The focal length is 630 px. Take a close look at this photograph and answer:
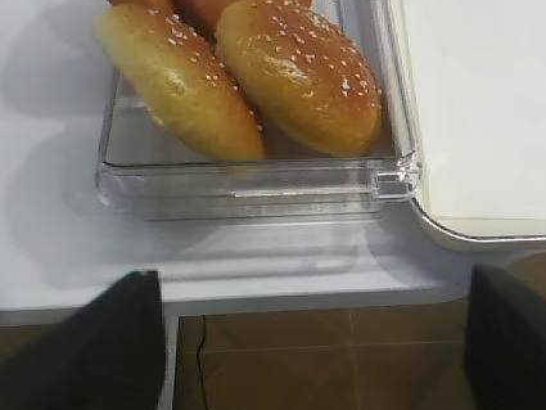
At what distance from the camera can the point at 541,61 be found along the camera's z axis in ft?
1.17

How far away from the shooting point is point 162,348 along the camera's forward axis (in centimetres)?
12.2

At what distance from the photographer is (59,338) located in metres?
0.09

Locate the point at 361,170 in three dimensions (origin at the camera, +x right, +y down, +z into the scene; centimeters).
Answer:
(3.7, -1.5, 26.1)

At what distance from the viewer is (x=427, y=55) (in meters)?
0.36

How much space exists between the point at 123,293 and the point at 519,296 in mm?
65

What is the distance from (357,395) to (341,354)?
7.3 centimetres

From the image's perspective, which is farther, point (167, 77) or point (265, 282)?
point (265, 282)

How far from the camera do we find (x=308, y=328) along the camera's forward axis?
43.15 inches

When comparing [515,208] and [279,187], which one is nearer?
[279,187]

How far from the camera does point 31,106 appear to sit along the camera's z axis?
345 millimetres

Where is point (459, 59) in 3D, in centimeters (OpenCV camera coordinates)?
(10.8, -8.4, 35.8)

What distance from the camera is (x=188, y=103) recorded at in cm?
24.1

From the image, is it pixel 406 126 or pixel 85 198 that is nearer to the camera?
pixel 406 126

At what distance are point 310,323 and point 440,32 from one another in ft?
2.61

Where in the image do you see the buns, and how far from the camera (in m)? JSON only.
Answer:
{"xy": [238, 67], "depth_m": 0.270}

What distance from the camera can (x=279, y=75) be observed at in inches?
10.52

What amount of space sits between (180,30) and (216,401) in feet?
2.84

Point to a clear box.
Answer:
(154, 178)
